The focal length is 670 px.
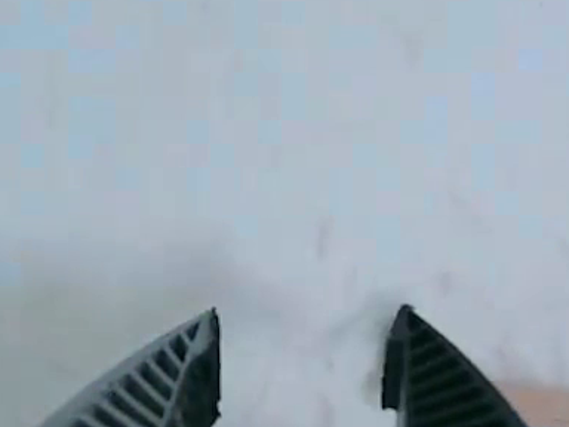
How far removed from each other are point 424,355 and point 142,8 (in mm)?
125

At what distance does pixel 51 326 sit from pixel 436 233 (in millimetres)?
102

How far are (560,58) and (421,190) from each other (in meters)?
0.057

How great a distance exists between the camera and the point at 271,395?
0.166 m

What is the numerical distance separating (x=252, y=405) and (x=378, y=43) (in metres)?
0.104

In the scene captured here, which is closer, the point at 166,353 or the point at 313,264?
the point at 166,353

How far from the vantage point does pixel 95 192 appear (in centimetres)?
17.4

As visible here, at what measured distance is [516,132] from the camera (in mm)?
187

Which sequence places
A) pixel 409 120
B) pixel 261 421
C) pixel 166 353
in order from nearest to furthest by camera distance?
pixel 166 353 → pixel 261 421 → pixel 409 120

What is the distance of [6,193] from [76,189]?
0.058 feet

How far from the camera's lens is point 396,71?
0.189 metres

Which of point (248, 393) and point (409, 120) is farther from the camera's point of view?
point (409, 120)

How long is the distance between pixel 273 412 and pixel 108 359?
0.140ft

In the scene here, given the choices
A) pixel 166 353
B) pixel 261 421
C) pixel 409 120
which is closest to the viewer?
pixel 166 353

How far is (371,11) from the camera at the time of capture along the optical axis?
0.192 meters

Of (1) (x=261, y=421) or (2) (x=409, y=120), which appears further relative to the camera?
(2) (x=409, y=120)

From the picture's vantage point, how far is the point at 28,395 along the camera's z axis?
161 mm

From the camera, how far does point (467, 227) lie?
18.0cm

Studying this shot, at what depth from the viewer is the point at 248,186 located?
0.582 ft

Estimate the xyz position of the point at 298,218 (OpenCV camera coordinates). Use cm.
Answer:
(0.4, 0.1, 17.7)

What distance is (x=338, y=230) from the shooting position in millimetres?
177

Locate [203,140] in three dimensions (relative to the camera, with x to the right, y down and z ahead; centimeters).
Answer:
(-2.2, -2.0, 17.9)

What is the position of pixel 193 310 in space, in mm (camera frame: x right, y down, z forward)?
(-23, 25, 169)
